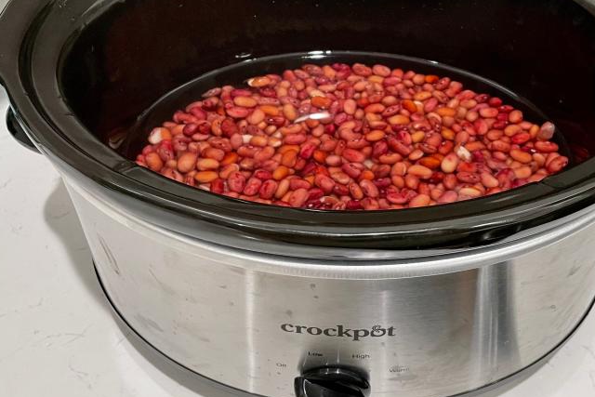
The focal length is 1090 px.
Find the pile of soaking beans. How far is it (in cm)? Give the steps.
Location: (352, 142)
Opposite edges: (148, 138), (557, 146)
Size in pixels = √((557 - 148)² + (146 - 138)²) = 409 px
Physical size ≈ 30.7 cm
Distance from the camera = focal length · physical size / size in pixels = 1090 · 30.7 / 409 = 81.8 cm
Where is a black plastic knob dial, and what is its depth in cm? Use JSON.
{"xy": [332, 394], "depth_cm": 61.7}
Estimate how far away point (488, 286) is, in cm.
58.7
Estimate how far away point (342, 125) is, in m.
0.830
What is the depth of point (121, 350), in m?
0.725
